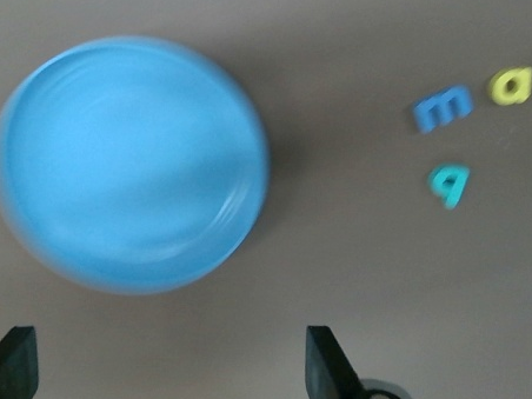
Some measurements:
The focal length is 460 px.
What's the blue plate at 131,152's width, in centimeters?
Something like 19.5 centimeters.
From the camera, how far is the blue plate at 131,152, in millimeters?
349 millimeters or so.
